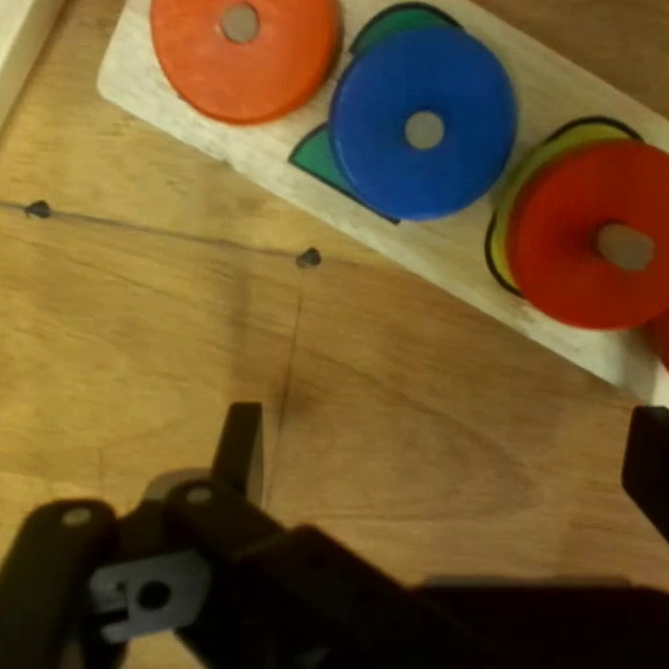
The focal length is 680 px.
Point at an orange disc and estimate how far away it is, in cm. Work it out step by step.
Location: (244, 78)
Endpoints: (159, 63), (334, 63)
Span in pixels = 334 - 159 = 175 px
Actual span: about 3.6 cm
Distance from the camera = focal length * actual span / span in pixels = 680 * 3.6 / 175 = 14.0 cm
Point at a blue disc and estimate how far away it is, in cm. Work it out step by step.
Location: (414, 177)
Endpoints: (346, 178), (504, 68)
Span in pixels = sqrt((504 - 346)^2 + (178 - 68)^2) = 193 px
Actual span: about 3.7 cm
Distance from the camera = focal length * actual span / span in pixels = 680 * 3.7 / 193 = 13.0 cm
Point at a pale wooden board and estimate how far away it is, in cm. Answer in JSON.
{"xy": [447, 255], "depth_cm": 16.0}
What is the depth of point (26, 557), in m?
0.098
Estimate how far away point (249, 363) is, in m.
0.178
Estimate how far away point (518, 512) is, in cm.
18.5
